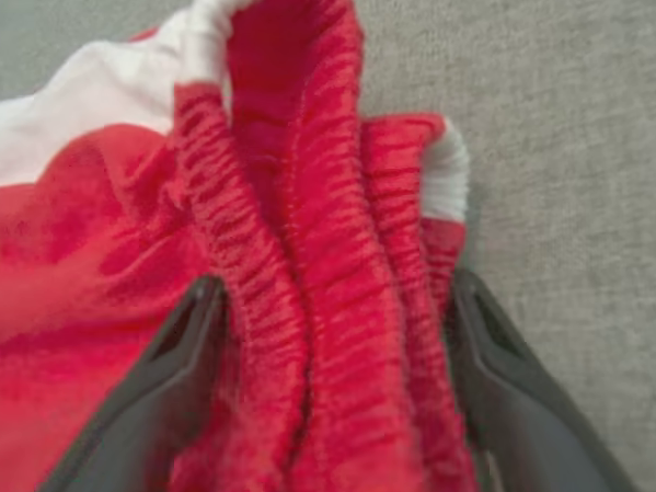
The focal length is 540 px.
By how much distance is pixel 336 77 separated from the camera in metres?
0.089

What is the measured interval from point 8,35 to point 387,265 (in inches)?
8.86

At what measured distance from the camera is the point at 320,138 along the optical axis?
9.0cm

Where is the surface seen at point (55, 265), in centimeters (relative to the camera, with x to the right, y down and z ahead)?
(-6.1, 0.4, 11.8)

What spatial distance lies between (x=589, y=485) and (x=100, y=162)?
10.8cm

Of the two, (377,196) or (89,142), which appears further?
(89,142)

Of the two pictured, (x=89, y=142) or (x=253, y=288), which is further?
(x=89, y=142)

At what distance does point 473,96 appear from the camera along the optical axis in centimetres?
10.3

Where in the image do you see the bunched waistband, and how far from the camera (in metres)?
(314, 181), 0.089 metres

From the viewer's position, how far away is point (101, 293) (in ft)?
0.351

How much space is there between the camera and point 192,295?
0.313 ft

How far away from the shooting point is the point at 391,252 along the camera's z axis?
0.284ft

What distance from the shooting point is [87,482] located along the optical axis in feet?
0.211

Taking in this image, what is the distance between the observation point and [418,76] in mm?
111

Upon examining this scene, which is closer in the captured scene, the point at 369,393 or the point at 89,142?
the point at 369,393

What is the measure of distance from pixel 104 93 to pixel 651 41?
0.112 metres

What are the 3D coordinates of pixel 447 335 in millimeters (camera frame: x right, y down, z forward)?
(20, 15, 89)
